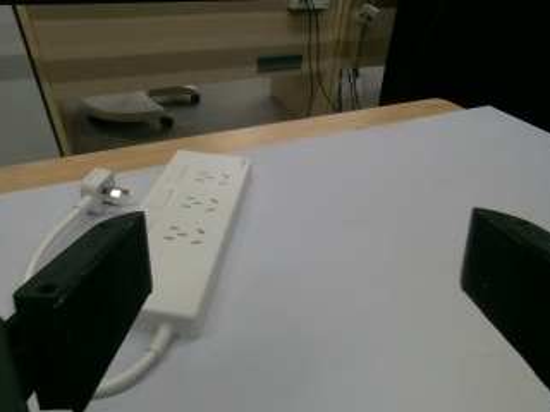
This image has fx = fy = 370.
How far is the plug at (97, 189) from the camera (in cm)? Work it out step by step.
Physical span ≈ 3.3 cm
Endpoints: (86, 176), (110, 203)
Span in pixels = sqrt((110 - 86)^2 + (203 - 176)^2) = 36 px
Distance = focal length * physical span / span in pixels = 370 * 3.3 / 36 = 33.9 cm
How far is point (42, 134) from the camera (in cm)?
130.2
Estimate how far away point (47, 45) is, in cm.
119.6
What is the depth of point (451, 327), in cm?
28.3
